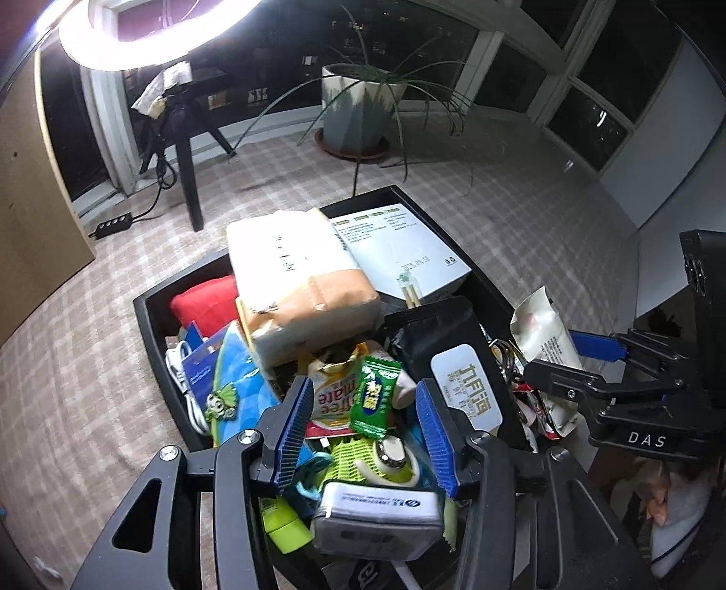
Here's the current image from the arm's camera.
Input: In pixel coordinates with the origin at the top-left and y increasing downward, which has the larger y value: the green wrapper or the grey pouch?
Output: the grey pouch
Input: Trimming the image from the top edge downward, which of the coffee sachet at pixel 330,396 or the grey pouch stays visible longer?
Output: the grey pouch
Input: If the rule is 'grab the coffee sachet at pixel 330,396 unless it is farther from the camera than the grey pouch', should the coffee sachet at pixel 330,396 be grabbed?
Output: no
Input: In standard image coordinates, is the x value of the black tray at pixel 152,318 greater than half the image width?
Output: no
